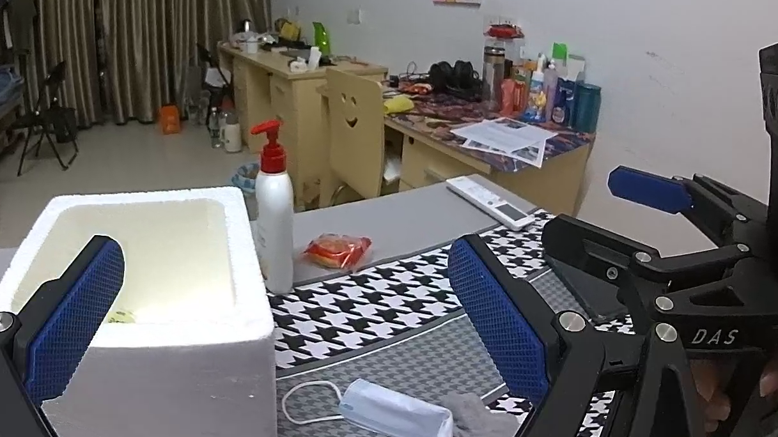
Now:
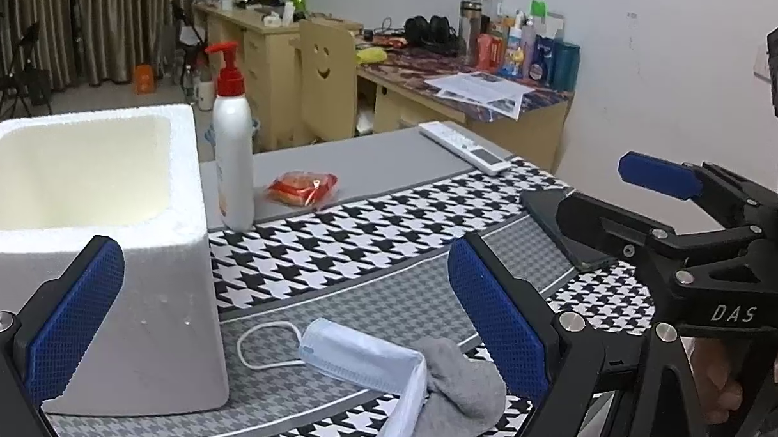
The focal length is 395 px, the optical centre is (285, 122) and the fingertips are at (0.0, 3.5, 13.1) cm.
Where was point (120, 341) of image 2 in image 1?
[180, 401]
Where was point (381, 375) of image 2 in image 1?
[412, 428]
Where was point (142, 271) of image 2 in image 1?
[216, 357]
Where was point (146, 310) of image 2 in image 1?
[217, 387]
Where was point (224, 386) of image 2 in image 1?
out of view
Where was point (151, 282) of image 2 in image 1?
[224, 366]
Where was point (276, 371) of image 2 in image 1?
[318, 425]
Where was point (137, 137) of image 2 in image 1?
[191, 220]
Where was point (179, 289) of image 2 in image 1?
[249, 371]
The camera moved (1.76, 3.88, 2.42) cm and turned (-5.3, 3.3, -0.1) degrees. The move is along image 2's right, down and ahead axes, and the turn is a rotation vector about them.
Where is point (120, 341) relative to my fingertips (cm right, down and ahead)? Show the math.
Same point in image 1: (180, 401)
Lens distortion: too large to triangulate
Estimated depth: about 16.7 cm
Right of the camera: about -8.5 cm
Down from the camera: about 11.2 cm
Offset = (right, down, depth) - fingertips = (-8.5, 11.2, 16.7) - (0.0, 3.5, 13.1) = (-8.5, 7.7, 3.6) cm
Between the fingers? no
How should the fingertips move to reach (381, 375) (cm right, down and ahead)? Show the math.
Same point in image 1: (412, 428)
Lens distortion: too large to triangulate
Estimated depth: about 22.5 cm
Right of the camera: about 6.6 cm
Down from the camera: about 17.4 cm
Offset = (right, down, depth) - fingertips = (6.6, 17.4, 22.5) - (0.0, 3.5, 13.1) = (6.6, 13.9, 9.4) cm
Between the fingers? no
